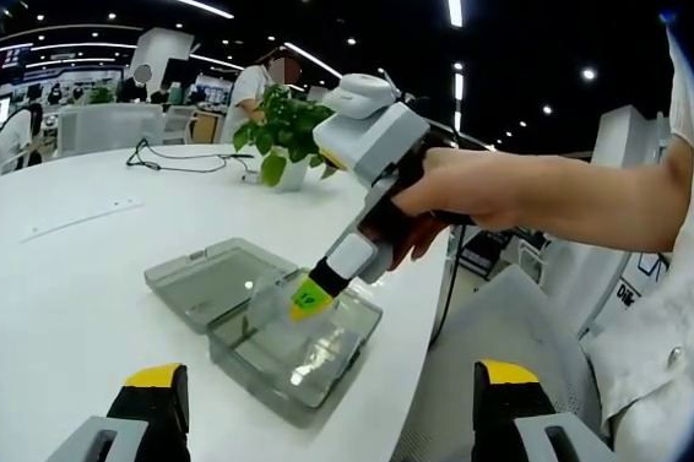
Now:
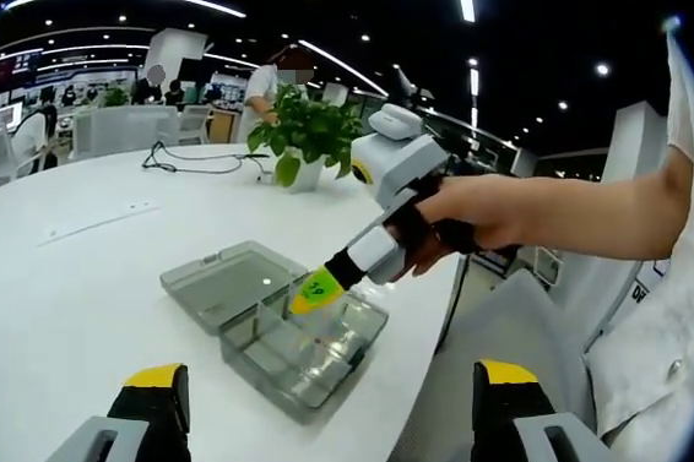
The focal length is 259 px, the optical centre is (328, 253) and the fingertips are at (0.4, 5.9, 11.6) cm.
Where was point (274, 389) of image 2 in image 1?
[268, 388]
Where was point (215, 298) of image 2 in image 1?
[201, 295]
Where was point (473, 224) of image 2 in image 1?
[464, 213]
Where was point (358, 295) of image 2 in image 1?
[350, 293]
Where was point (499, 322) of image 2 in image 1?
[492, 317]
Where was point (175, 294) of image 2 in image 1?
[160, 291]
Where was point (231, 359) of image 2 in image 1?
[220, 359]
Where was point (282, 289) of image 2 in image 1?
[272, 286]
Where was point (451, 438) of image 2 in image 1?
[449, 436]
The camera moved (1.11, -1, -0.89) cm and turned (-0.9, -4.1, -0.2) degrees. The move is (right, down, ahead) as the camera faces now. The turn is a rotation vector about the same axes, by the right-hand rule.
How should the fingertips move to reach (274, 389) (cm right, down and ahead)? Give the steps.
Same point in image 1: (268, 388)
Lens distortion: large, but it mostly cancels out here
Without the rotation = (268, 388) rotated by (0.9, 4.1, 0.2) degrees = (287, 381)
Disparity in x = 287 − 274 = 13 px
Pixels from centre = 287 − 328 = -41 px
Depth = (focal length × move right − pixels from centre × move ahead) ÷ disparity = (259 × 1.11 − (-41) × (-0.89)) ÷ 13 = (287.49 − 36.49) ÷ 13 = 251 ÷ 13 = 19.3 cm
Right of the camera ≈ -4.5 cm
Down from the camera ≈ 11.5 cm
From the fingertips = (right, down, depth) − fingertips = (-4.5, 11.5, 19.3) − (0.4, 5.9, 11.6) = (-4.9, 5.6, 7.7) cm
Between the fingers? no
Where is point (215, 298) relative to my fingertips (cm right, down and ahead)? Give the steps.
Same point in image 1: (201, 295)
Lens distortion: small
Without the rotation = (201, 295) rotated by (0.9, 4.1, 0.2) degrees = (223, 289)
Disparity in y = 289 − 298 = -9 px, too small to triangulate
Depth by eye ≈ 26.9 cm
Right of the camera ≈ -12.8 cm
Down from the camera ≈ 5.1 cm
From the fingertips = (right, down, depth) − fingertips = (-12.8, 5.1, 26.9) − (0.4, 5.9, 11.6) = (-13.2, -0.8, 15.3) cm
Between the fingers? no
